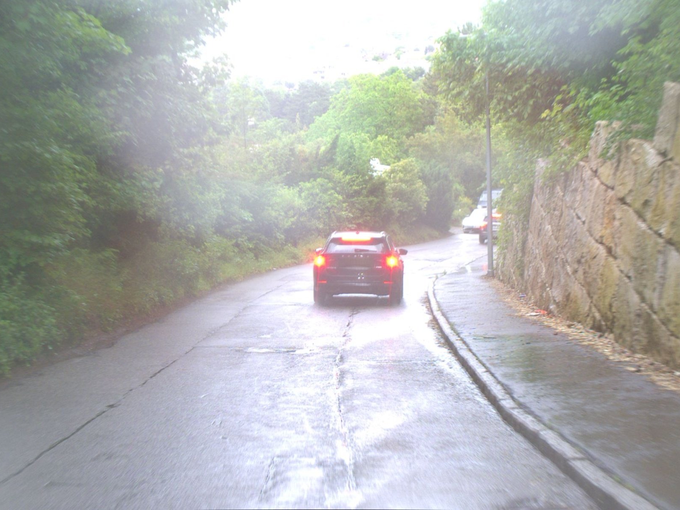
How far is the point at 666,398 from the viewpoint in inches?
460

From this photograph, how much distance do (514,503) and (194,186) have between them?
794 inches

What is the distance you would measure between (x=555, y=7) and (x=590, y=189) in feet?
15.9

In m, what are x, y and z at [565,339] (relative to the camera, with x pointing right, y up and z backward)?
(2.65, -0.99, -17.22)

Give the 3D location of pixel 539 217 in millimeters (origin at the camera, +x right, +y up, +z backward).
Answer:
(3796, 710, -27814)

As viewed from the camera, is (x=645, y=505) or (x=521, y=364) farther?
(x=521, y=364)

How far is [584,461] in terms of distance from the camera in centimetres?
897

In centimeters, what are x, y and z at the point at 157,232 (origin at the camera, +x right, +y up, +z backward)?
(-339, 42, -2697)

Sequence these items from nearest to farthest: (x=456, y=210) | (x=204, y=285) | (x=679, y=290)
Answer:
(x=679, y=290) < (x=204, y=285) < (x=456, y=210)

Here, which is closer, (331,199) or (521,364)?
(521,364)

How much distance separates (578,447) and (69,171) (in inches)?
382

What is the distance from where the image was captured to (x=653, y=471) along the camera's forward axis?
8464 mm

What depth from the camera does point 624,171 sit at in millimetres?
17573

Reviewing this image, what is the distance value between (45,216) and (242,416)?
611 centimetres

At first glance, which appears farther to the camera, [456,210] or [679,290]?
[456,210]

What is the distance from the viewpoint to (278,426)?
37.9 ft

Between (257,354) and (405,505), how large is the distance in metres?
9.76

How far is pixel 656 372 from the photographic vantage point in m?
13.4

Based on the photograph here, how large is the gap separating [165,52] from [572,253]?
9185 mm

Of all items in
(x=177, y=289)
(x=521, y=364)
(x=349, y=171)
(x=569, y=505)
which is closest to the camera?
(x=569, y=505)

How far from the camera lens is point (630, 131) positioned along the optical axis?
57.6ft

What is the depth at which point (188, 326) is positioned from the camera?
22.6 m

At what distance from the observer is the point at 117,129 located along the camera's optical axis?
2299cm
